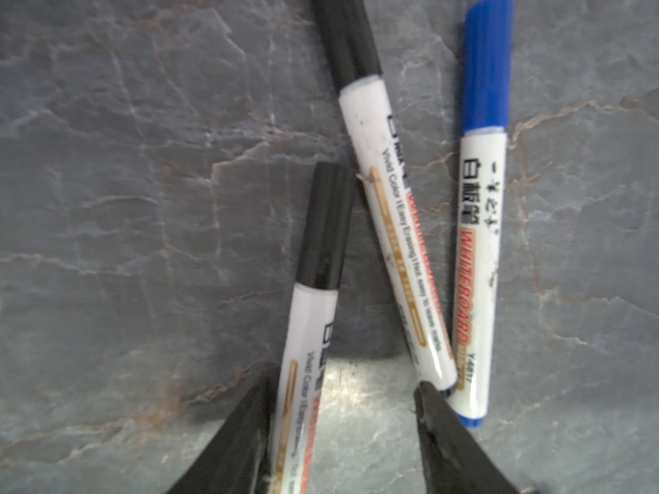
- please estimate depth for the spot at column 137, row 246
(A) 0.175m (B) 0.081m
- B
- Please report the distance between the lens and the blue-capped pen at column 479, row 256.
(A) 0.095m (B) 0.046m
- A
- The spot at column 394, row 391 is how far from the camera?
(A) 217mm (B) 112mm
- B
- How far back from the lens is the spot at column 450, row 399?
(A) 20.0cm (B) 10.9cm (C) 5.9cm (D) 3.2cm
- B
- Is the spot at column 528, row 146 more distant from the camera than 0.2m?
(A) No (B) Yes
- A
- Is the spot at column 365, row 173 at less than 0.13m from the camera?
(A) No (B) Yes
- B
